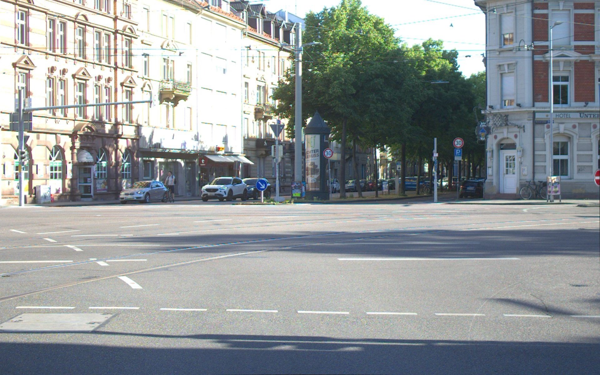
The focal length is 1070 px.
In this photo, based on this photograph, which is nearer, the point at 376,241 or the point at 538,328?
the point at 538,328

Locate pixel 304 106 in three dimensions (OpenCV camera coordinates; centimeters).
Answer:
(40, -440, 6160)

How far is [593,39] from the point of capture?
57.4 m

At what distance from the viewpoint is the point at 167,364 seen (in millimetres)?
8072

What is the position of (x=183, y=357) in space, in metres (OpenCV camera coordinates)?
(-0.90, 1.35, 8.39)

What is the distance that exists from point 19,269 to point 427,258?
21.1ft

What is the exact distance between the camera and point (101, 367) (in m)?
7.89

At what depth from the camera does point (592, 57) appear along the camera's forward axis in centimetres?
5754

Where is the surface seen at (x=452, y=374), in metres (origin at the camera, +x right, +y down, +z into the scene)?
(1.15, 1.41, 7.96)

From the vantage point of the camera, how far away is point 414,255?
18051 mm

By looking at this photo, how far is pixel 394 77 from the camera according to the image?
229 feet

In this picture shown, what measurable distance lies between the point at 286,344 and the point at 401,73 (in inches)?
2480

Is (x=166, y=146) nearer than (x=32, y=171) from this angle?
No

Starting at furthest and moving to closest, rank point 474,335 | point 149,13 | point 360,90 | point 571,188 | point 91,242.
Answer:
point 149,13 → point 360,90 → point 571,188 → point 91,242 → point 474,335

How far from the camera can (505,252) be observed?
1850cm

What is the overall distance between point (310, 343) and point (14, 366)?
2510 mm

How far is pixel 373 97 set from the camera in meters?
71.7

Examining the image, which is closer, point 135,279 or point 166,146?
point 135,279

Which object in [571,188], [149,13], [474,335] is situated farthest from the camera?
[149,13]

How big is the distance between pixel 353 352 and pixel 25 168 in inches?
2168

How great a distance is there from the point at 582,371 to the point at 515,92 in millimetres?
52220

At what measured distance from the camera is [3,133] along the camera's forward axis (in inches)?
2321

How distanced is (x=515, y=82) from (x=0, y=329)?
52046 millimetres
